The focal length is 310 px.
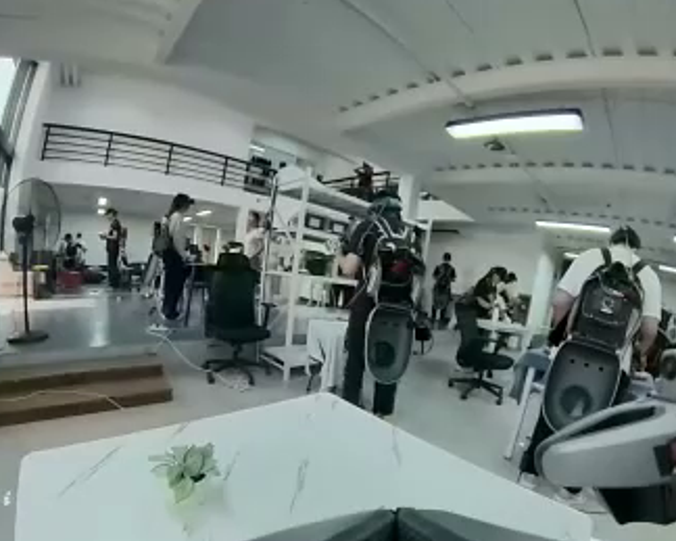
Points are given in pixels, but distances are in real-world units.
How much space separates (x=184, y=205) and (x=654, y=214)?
22.204 ft

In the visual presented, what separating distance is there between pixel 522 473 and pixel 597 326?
3.393 feet

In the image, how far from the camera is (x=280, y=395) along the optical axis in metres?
2.583

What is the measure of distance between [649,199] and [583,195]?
1.005m

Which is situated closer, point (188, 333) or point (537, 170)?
point (188, 333)

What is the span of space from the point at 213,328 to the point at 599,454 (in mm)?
3023

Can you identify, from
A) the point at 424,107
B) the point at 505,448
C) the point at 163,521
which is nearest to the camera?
the point at 163,521

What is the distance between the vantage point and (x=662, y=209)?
3379 mm

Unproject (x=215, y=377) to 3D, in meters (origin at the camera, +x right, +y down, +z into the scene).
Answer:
(-1.193, 0.960, 2.845)

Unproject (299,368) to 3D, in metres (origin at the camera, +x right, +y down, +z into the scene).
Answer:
(-0.433, 1.024, 3.253)

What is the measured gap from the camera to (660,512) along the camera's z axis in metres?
0.092

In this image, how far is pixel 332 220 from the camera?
3.408 m

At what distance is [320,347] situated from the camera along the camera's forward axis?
248.0cm

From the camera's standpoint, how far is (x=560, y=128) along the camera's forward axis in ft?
7.069

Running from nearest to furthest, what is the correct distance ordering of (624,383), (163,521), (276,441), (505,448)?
1. (163,521)
2. (276,441)
3. (624,383)
4. (505,448)

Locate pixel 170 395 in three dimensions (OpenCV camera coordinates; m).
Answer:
(-1.358, 0.907, 2.249)

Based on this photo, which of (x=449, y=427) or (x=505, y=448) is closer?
(x=505, y=448)

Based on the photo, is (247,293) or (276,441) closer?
(276,441)

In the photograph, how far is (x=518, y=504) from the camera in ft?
1.189

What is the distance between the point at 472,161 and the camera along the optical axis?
14.217ft

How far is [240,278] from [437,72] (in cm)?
261.2

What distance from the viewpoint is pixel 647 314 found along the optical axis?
1.002 meters

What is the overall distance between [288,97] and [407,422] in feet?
11.541
